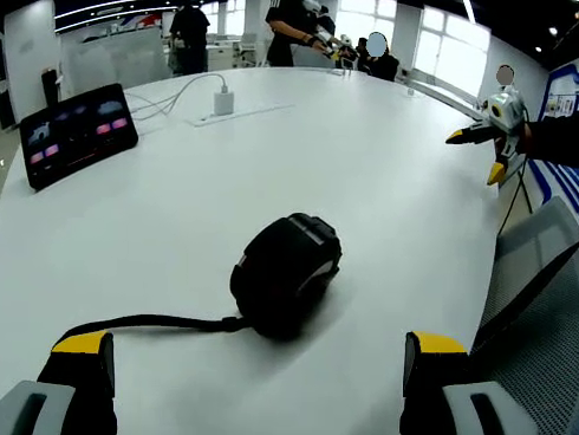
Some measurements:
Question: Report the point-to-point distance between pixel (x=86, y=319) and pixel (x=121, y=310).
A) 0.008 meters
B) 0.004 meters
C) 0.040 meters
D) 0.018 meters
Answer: C) 0.040 meters

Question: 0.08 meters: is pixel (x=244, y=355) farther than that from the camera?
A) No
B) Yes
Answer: B) Yes

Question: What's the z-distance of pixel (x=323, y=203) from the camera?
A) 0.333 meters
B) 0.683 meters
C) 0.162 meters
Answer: A) 0.333 meters

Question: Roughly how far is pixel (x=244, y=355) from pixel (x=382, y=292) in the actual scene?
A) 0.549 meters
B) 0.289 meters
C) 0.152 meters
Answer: C) 0.152 meters

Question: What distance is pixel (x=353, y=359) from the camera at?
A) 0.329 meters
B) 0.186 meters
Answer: B) 0.186 meters

